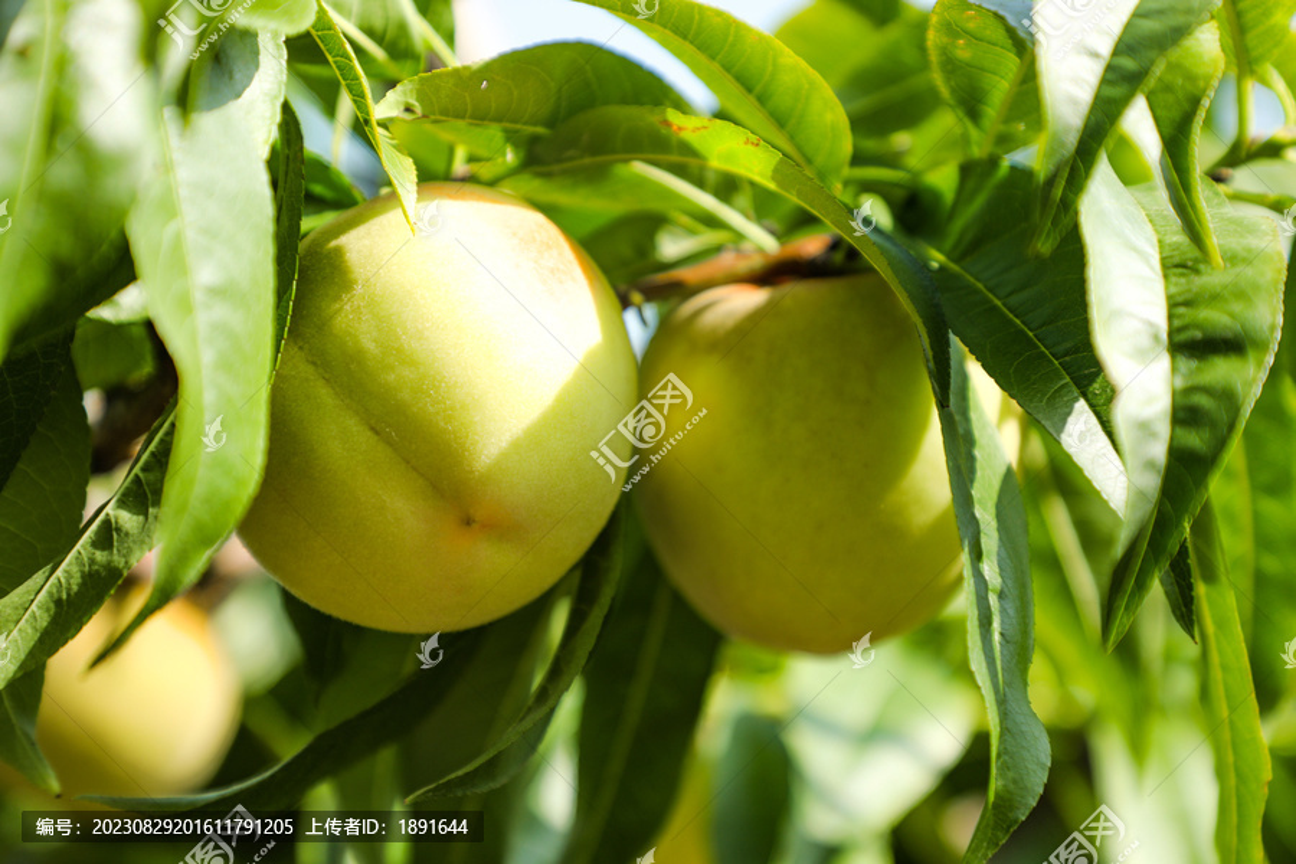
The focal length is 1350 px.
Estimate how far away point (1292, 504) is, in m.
0.34
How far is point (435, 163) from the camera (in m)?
0.30
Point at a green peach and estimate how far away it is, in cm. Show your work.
Location: (439, 412)
Opposite edges: (379, 628), (504, 196)
Size in the image = √((504 − 379)² + (628 − 196)²) = 450 px
Real size ≈ 8.0 cm
Distance = focal length × real size ÷ size in the image = 1350 × 8.0 ÷ 450 = 24.0 cm
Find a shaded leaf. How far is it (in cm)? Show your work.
Location: (209, 331)
Opposite edges: (187, 586), (213, 111)
Size in the image = √((213 − 187)² + (586 − 111)²) = 476 px
Real size ≈ 6.6 cm
Distance = focal length × real size ÷ size in the image = 1350 × 6.6 ÷ 476 = 18.7 cm
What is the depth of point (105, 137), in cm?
18.9
